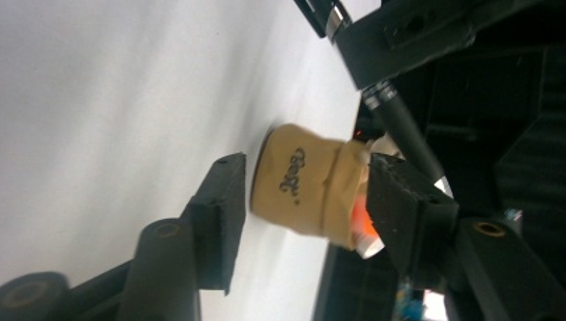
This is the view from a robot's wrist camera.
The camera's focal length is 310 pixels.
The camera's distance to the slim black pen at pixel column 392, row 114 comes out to 121 mm.
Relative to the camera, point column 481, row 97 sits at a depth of 1436 mm.
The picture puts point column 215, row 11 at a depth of 162 mm.
